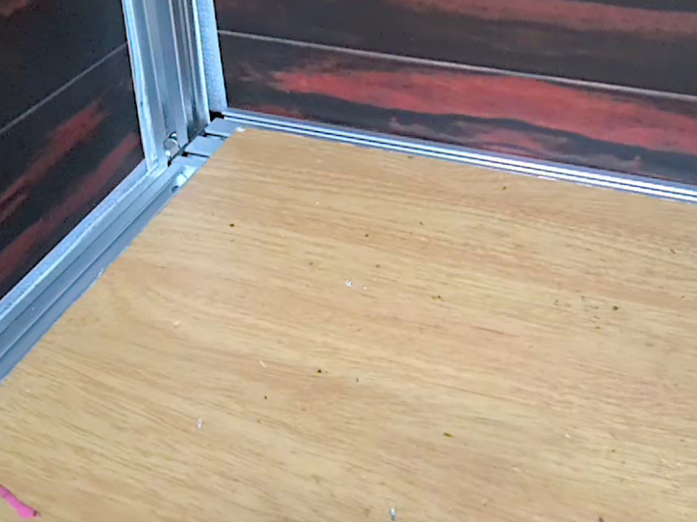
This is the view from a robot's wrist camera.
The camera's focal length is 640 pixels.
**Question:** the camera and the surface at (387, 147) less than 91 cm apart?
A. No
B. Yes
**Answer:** B

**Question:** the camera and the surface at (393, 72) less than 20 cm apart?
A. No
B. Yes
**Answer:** A

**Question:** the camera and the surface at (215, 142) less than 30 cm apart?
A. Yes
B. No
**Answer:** B

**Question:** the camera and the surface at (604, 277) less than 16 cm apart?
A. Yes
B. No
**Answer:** B

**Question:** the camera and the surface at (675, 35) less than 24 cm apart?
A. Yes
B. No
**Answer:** B

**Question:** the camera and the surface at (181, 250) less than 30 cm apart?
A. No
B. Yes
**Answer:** A

